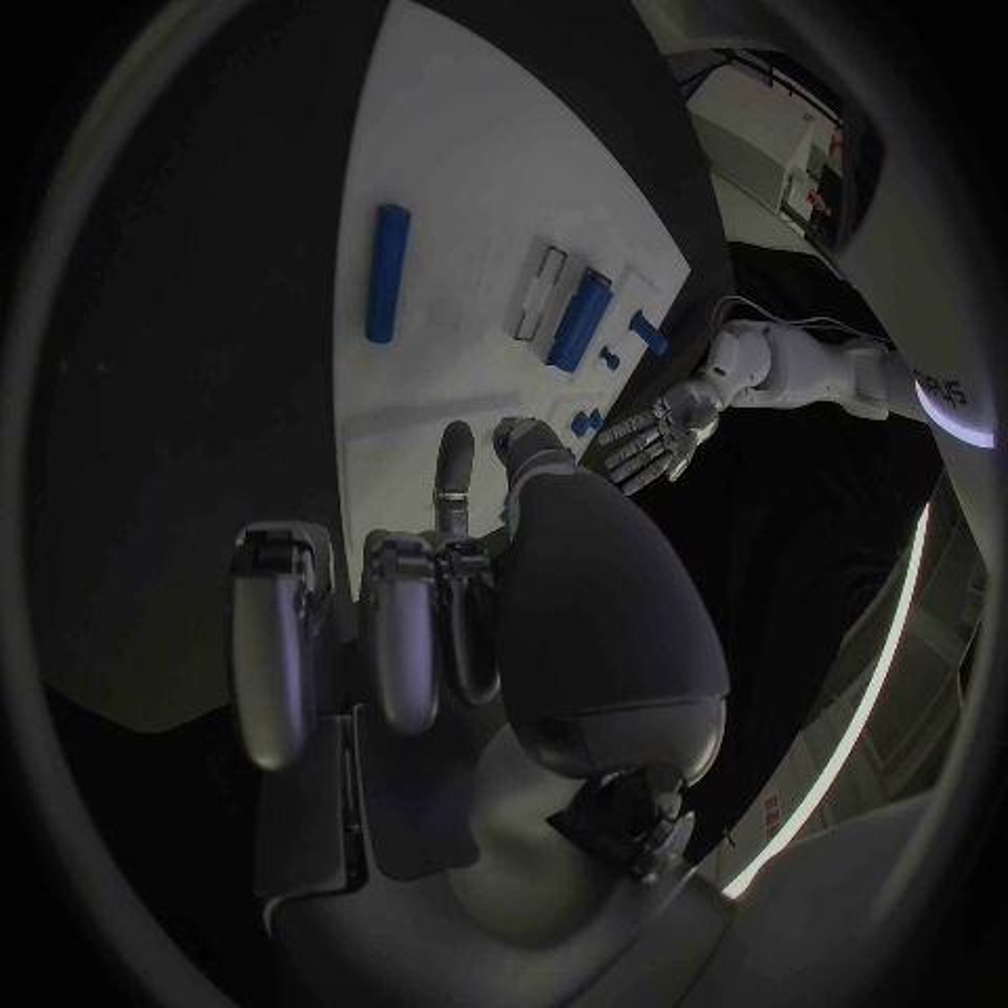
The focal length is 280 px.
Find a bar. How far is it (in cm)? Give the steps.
Position in the image: (387, 276)
Endpoints: (375, 343), (395, 204)
Size in pixels = sqrt((395 - 375)^2 + (343 - 204)^2) = 140 px
Physical size ≈ 5.2 cm
Distance from the camera = focal length * physical size / size in pixels = 280 * 5.2 / 140 = 10.4 cm
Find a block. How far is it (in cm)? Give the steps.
Position in the image: (582, 316)
Endpoints: (557, 367), (602, 276)
Size in pixels = sqrt((602 - 557)^2 + (367 - 276)^2) = 102 px
Physical size ≈ 6.4 cm
Distance from the camera = focal length * physical size / size in pixels = 280 * 6.4 / 102 = 17.6 cm
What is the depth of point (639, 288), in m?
0.23
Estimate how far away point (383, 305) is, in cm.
10.8
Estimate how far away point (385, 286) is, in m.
0.10
